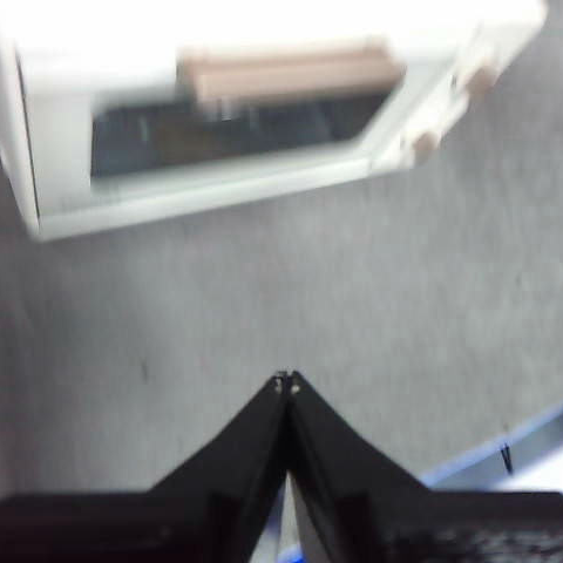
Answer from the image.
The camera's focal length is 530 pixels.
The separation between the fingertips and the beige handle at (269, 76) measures 21.0 centimeters.
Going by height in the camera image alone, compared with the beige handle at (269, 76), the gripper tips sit lower.
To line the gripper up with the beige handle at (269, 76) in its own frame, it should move 1.0 centimeters left and 7.4 centimeters up.
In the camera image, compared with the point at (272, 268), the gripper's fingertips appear lower.
